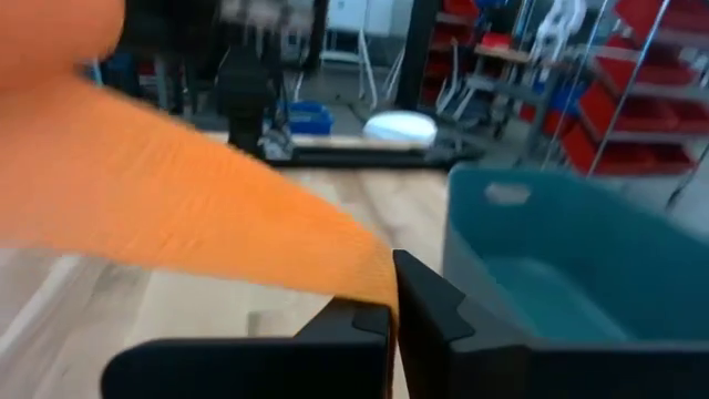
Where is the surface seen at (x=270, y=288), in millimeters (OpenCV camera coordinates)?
(-84, 85, 350)

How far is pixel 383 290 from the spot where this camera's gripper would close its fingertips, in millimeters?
33

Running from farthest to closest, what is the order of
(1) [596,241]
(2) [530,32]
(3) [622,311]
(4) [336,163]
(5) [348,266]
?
(2) [530,32]
(4) [336,163]
(1) [596,241]
(3) [622,311]
(5) [348,266]

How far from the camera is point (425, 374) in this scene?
0.232 ft

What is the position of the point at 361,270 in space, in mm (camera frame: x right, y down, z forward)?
(1, 16, 84)

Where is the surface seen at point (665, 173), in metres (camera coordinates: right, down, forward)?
(2.453, -0.220, 2.824)

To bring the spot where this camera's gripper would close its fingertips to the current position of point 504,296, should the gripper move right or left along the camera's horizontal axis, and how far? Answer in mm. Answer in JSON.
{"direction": "right", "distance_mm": 99}

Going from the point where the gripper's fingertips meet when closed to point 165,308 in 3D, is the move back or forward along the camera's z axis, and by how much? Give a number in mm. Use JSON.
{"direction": "forward", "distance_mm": 202}

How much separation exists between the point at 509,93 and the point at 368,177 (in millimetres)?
3262

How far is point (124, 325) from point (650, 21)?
10.054 ft

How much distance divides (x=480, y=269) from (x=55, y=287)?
14.55 inches

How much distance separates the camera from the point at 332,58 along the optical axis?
4.457m

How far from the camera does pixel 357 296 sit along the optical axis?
7.3 centimetres

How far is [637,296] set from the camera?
0.342 meters

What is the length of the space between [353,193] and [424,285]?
0.482 meters

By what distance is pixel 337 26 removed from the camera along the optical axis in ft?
13.783

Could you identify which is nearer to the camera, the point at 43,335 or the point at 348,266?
the point at 348,266

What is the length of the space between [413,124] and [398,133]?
17.8 cm

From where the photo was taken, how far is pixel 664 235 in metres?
0.325

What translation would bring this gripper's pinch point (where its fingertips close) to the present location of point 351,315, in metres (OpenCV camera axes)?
(-0.011, 0.002, -0.044)

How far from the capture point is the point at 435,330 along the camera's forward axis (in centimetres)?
6.4

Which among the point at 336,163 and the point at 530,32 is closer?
the point at 336,163

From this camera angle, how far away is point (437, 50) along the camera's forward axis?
3997 millimetres

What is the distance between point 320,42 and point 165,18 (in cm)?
7.4

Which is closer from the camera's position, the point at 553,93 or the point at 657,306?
the point at 657,306

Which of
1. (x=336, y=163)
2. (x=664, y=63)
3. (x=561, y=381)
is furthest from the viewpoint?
(x=664, y=63)

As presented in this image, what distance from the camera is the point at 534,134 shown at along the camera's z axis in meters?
3.235
